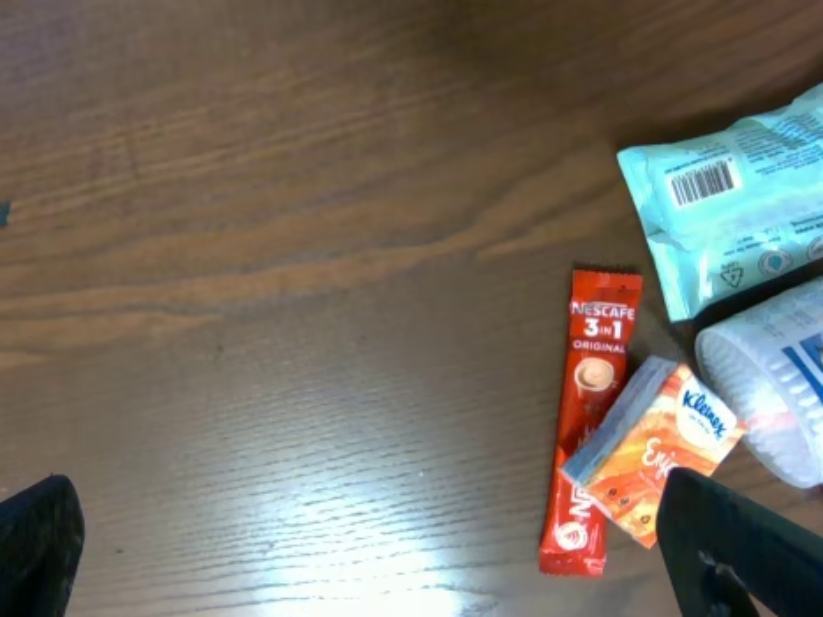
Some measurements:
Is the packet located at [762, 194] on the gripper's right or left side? right
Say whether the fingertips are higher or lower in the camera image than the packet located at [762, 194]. lower
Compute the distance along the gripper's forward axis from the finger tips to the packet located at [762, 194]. roughly 182 millimeters
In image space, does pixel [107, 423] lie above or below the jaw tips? above
